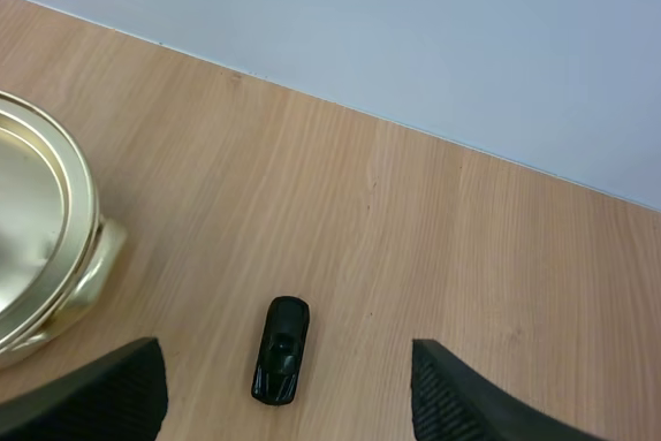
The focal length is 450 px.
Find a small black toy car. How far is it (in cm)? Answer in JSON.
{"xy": [288, 314], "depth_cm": 29.3}
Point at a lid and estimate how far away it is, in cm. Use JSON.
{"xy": [32, 214], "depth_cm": 23.2}
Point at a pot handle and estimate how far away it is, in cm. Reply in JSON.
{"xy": [112, 236], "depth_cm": 21.9}
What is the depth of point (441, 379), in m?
0.094
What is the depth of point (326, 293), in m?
0.325
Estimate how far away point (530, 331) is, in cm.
34.4
